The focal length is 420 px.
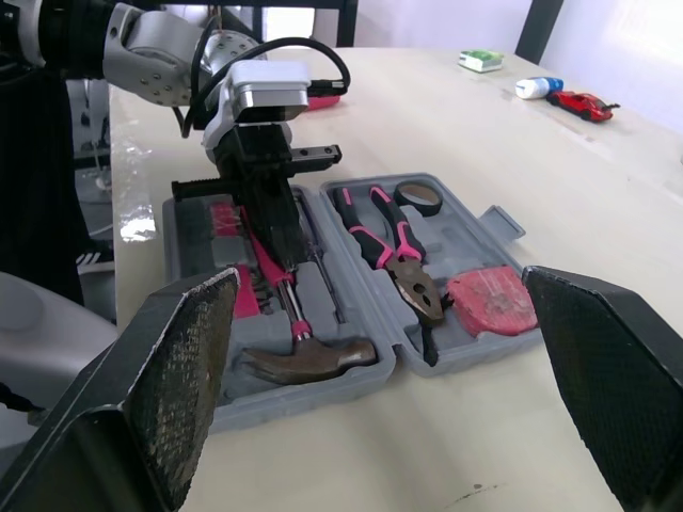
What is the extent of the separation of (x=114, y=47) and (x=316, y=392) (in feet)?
0.92

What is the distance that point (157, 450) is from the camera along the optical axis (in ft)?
0.20

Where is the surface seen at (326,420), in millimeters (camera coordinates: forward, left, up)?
(225, 8, -89)

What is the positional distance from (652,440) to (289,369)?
0.19 meters

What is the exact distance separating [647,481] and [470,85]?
2.316 feet

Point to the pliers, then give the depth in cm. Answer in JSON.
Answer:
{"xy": [414, 284], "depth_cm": 28.9}

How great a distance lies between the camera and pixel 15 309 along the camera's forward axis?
1.145 ft

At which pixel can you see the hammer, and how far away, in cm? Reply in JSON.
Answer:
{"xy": [311, 357], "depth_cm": 23.8}

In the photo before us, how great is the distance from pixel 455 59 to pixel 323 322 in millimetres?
698

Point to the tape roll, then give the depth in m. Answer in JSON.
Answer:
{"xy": [415, 194], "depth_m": 0.374}

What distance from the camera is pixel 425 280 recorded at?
0.961 ft

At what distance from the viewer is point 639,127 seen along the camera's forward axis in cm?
60.5

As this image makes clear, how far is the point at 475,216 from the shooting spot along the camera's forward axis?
14.96 inches

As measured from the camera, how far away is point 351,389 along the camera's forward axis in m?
0.23

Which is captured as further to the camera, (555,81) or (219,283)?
(555,81)

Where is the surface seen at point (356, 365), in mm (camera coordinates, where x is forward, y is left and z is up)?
(241, -9, -63)

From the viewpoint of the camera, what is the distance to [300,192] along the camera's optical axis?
1.146 feet

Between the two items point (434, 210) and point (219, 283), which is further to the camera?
point (434, 210)

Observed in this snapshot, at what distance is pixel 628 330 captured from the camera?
0.214 feet

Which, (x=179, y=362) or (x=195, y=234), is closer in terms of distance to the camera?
(x=179, y=362)
